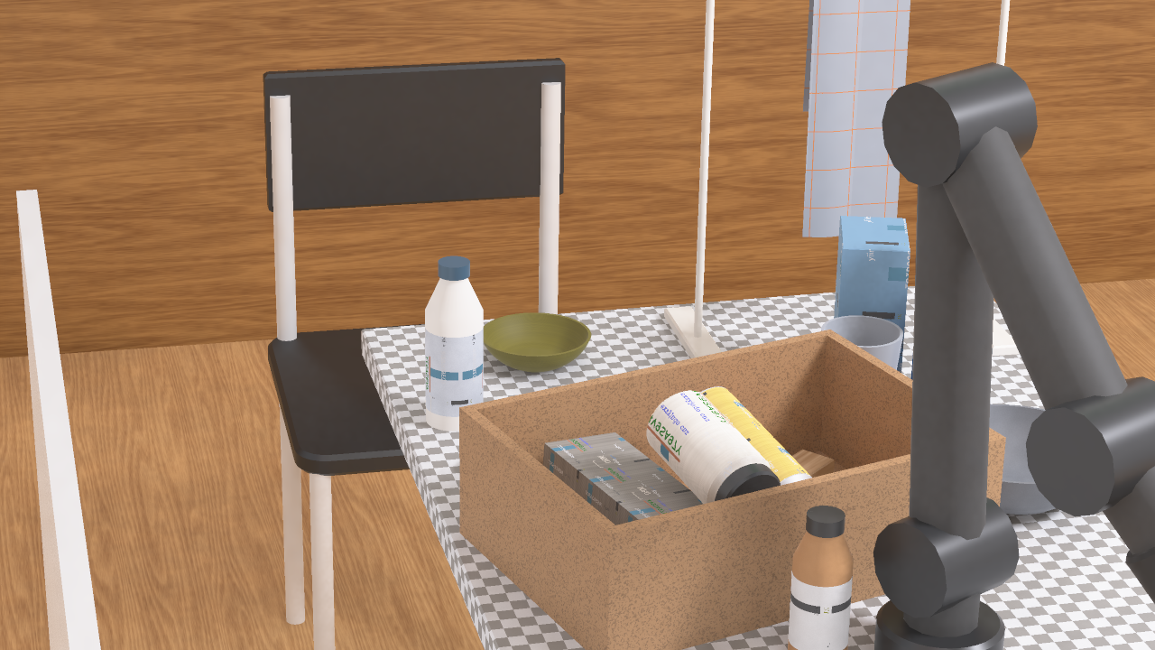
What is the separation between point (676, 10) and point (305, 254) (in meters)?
0.826

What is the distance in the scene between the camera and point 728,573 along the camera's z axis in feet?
6.552

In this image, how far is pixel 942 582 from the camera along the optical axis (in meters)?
1.911

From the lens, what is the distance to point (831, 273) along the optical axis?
16.196ft

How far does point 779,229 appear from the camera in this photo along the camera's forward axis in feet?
15.996

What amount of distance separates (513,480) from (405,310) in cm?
272.8

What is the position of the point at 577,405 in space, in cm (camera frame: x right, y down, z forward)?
(0.0, 7.0, 217.9)

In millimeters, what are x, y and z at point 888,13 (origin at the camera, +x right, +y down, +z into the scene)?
(305, -305, 2462)

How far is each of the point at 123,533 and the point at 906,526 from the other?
7.544 ft

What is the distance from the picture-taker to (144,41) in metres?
4.463

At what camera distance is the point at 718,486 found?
2007 mm

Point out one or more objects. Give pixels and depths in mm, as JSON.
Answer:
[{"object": "jar", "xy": [706, 449], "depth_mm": 2023}, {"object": "bowl", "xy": [536, 340], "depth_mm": 2553}]

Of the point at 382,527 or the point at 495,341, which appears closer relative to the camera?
the point at 495,341

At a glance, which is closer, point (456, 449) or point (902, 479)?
point (902, 479)

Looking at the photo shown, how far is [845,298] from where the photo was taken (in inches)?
93.59

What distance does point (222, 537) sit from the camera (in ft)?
13.107

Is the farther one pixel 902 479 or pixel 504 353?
pixel 504 353

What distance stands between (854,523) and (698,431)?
148mm
